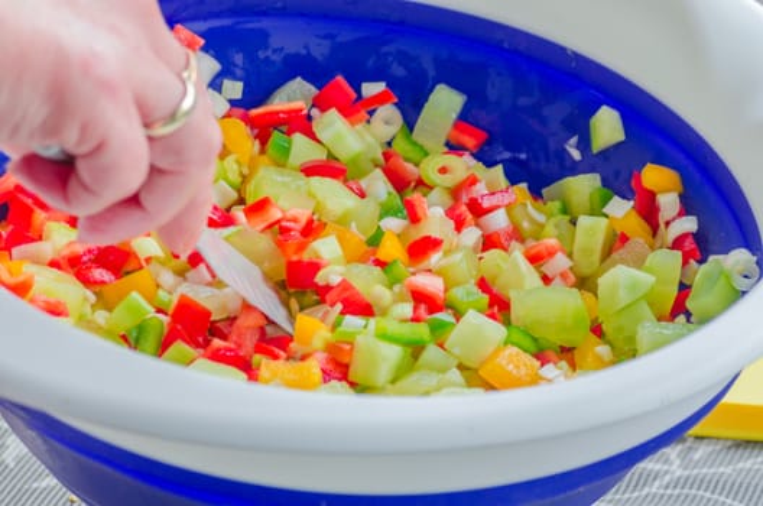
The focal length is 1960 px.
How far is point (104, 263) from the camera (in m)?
0.58
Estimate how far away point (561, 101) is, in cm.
62.8
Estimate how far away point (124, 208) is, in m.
0.44
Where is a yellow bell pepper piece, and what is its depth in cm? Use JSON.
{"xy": [292, 373], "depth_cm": 50.9}
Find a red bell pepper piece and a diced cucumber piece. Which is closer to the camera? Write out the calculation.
Red bell pepper piece: at (276, 114), depth: about 63.1 cm
Diced cucumber piece: at (551, 314), depth: about 55.6 cm
Comparison: 55.6 < 63.1
Answer: diced cucumber piece
